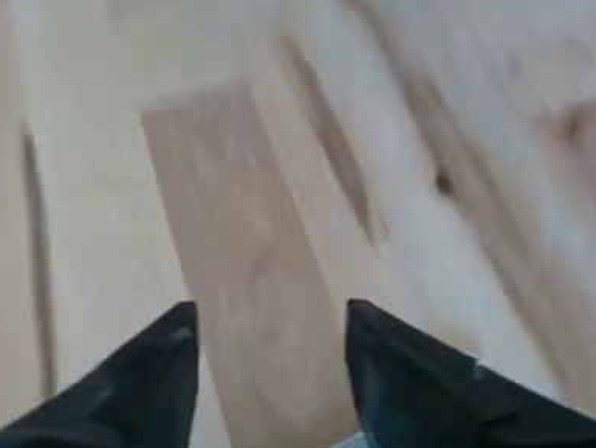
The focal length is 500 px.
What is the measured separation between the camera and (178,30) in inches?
7.94

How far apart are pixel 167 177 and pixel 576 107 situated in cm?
14.2

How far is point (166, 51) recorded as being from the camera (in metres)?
0.198

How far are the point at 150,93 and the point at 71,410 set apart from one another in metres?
0.155

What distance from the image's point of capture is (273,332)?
0.510 ft

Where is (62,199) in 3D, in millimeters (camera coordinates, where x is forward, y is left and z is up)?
(174, 86, 9)

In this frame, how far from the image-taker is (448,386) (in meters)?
0.071

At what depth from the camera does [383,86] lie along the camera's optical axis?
18.9cm

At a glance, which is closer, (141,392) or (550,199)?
(141,392)

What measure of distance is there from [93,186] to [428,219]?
0.117 meters

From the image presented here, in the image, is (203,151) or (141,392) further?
(203,151)

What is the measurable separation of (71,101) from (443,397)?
177 millimetres

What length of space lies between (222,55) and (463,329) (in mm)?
132

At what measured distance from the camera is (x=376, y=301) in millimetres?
159

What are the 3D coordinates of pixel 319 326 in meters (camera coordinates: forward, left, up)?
(0.156, -0.006, -0.032)

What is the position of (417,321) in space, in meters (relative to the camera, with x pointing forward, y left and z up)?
(0.156, -0.035, -0.029)

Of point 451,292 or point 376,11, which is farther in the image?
point 376,11

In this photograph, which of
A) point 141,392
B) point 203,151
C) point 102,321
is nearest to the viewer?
point 141,392

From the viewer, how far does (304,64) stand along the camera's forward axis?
0.634 feet

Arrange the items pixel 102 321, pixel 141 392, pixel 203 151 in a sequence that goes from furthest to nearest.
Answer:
pixel 203 151 → pixel 102 321 → pixel 141 392

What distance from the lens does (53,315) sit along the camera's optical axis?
6.21 inches

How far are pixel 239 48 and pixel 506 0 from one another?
0.102m

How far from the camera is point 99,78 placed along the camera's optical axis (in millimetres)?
194
